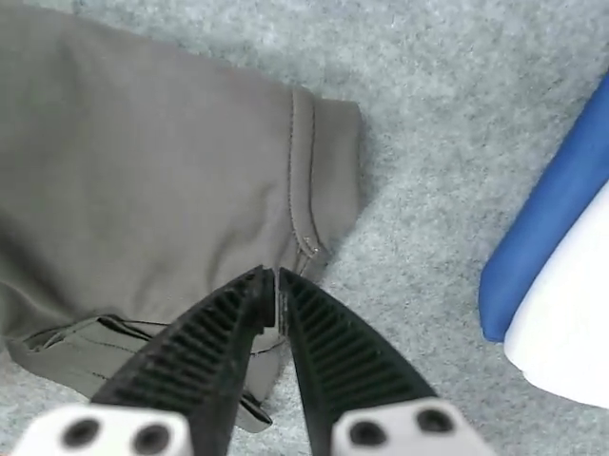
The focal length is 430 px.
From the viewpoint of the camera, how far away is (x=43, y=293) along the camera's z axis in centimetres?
20.6

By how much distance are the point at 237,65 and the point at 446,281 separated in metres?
0.132

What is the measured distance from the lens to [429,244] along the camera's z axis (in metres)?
0.193

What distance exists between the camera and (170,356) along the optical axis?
0.305 ft

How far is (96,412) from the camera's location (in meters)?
0.076

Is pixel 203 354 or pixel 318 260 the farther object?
pixel 318 260

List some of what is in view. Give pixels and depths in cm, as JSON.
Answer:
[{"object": "blue shirt", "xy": [542, 237], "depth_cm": 16.5}, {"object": "olive shirt", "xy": [143, 171], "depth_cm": 17.9}]

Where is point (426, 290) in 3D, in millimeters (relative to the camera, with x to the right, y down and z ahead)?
(60, 31, 203)

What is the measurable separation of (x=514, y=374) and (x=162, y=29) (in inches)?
9.06

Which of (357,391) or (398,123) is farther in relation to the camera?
(398,123)

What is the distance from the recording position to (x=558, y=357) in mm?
166

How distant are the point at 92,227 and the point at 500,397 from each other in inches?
8.78

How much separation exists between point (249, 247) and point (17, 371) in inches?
6.40

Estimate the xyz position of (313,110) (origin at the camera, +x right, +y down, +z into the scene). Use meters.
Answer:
(0.005, -0.043, 0.164)

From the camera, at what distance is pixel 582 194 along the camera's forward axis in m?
0.155

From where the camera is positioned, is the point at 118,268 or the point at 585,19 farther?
the point at 118,268

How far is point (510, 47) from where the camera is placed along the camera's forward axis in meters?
0.157

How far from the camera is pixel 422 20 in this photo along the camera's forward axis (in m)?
0.154
